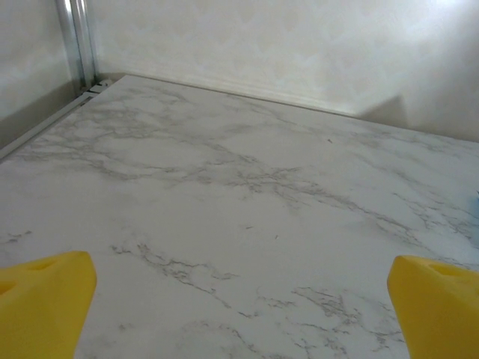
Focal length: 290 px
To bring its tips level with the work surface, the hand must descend 11 centimetres.
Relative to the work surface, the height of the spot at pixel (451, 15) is 16 centimetres.
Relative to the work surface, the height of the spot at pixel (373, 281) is 0 centimetres.
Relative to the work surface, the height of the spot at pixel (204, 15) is 11 centimetres.
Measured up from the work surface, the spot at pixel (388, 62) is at 9 centimetres.
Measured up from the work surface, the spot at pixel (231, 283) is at 0 centimetres.
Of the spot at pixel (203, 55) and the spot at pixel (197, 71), the spot at pixel (203, 55) is higher.
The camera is 19 centimetres above the work surface.
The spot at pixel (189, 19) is 10 centimetres above the work surface.
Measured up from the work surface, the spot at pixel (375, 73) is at 7 centimetres.
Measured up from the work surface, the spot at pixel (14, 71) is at 3 centimetres.
